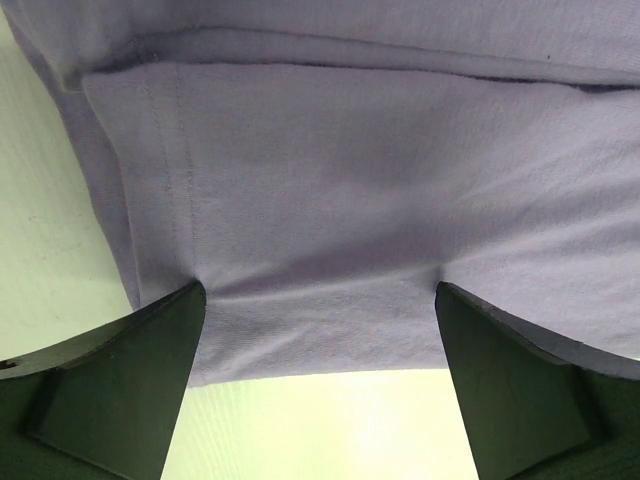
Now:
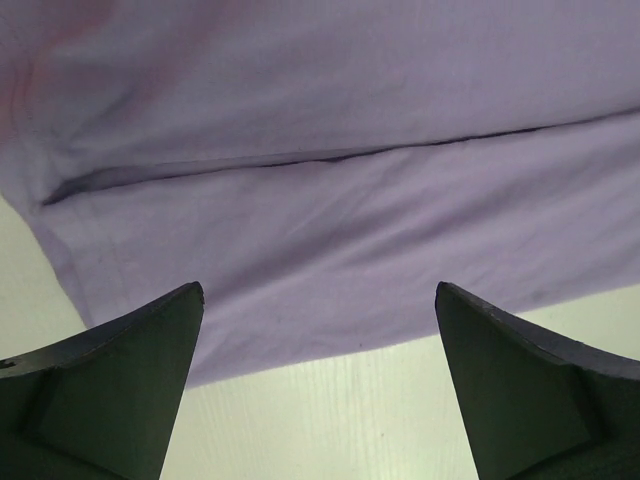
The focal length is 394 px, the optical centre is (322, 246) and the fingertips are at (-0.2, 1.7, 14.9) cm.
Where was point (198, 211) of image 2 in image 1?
[338, 135]
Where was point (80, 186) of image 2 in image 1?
[159, 49]
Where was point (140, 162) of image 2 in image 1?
[274, 26]
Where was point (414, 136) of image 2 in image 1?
out of view
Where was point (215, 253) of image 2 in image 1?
[341, 207]
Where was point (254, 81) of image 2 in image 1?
out of view
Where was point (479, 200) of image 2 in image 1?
out of view
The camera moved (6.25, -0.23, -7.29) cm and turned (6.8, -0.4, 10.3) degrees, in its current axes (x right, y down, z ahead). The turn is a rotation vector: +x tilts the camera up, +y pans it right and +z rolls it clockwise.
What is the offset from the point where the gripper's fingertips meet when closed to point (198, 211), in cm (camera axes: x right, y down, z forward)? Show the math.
Match in image 1: (338, 135)
Lens distortion: small
With the camera's turn undone = (338, 135) rotated by (-6.8, 0.4, -10.3) degrees = (325, 183)
Shift in x = 325 - 198 = 127 px
Pixels from centre = 325 - 322 = 3 px
Depth = (focal length * move right - pixels from centre * move ahead) / shift = (394 * 6.25 - 3 * (-7.29)) / 127 = (2462.5 - (-21.87)) / 127 = 2484.37 / 127 = 19.6 cm
Right of the camera = (x - centre x) * depth / focal length = (198 - 322) * 19.6 / 394 = -6.2 cm
Down from the camera = (y - centre y) * depth / focal length = (211 - 246) * 19.6 / 394 = -1.7 cm
Offset = (right, down, depth) - fingertips = (-6.2, -1.7, 19.6) - (-0.2, 1.7, 14.9) = (-6.0, -3.4, 4.7) cm
Between the fingers? no
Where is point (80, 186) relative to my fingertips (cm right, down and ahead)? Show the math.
Match in image 1: (159, 49)
Lens distortion: small
With the camera's turn undone = (159, 49) rotated by (-6.8, 0.4, -10.3) degrees = (143, 134)
Shift in x = 143 - 80 = 63 px
Pixels from centre = 143 - 322 = -179 px
Depth = (focal length * move right - pixels from centre * move ahead) / shift = (394 * 6.25 - (-179) * (-7.29)) / 63 = (2462.5 - 1304.91) / 63 = 1157.59 / 63 = 18.4 cm
Right of the camera = (x - centre x) * depth / focal length = (80 - 322) * 18.4 / 394 = -11.3 cm
Down from the camera = (y - centre y) * depth / focal length = (186 - 246) * 18.4 / 394 = -2.8 cm
Offset = (right, down, depth) - fingertips = (-11.3, -2.8, 18.4) - (-0.2, 1.7, 14.9) = (-11.1, -4.5, 3.5) cm
Between the fingers? no
